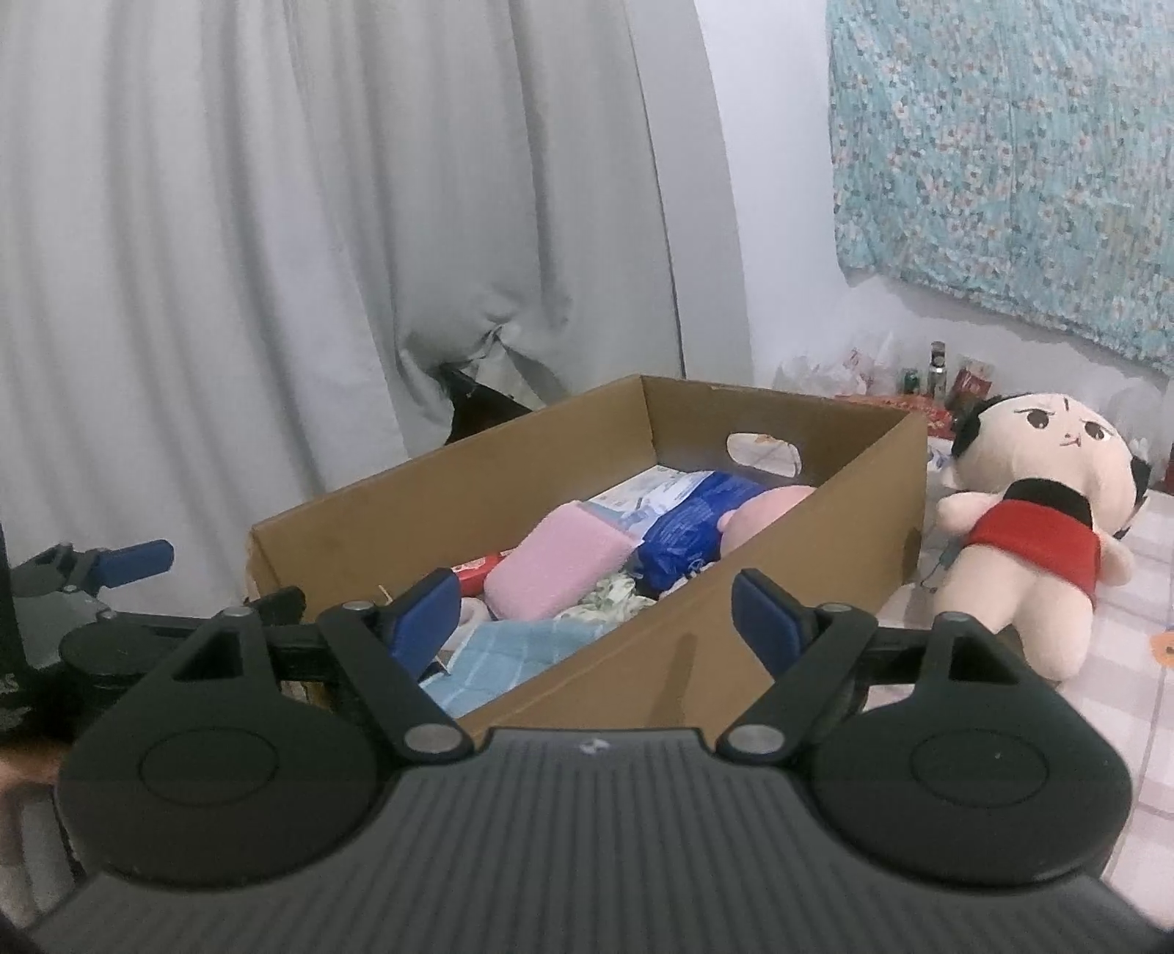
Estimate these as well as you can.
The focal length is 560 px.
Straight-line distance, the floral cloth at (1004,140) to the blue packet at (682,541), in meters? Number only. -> 1.556
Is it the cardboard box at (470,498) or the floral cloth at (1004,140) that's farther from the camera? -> floral cloth
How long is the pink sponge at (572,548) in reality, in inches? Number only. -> 4.0
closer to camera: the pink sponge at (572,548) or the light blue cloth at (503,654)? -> light blue cloth
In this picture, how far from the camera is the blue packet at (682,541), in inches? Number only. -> 15.2
